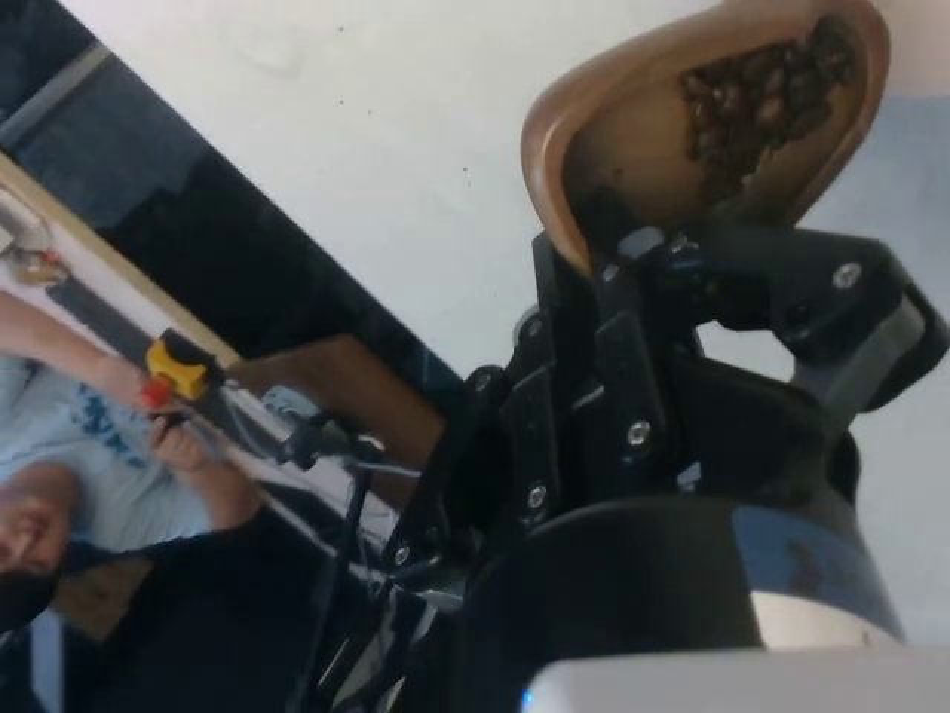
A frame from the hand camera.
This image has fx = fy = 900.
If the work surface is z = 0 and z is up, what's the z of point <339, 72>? Approximately 0.000 meters.
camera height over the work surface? Approximately 0.305 meters.
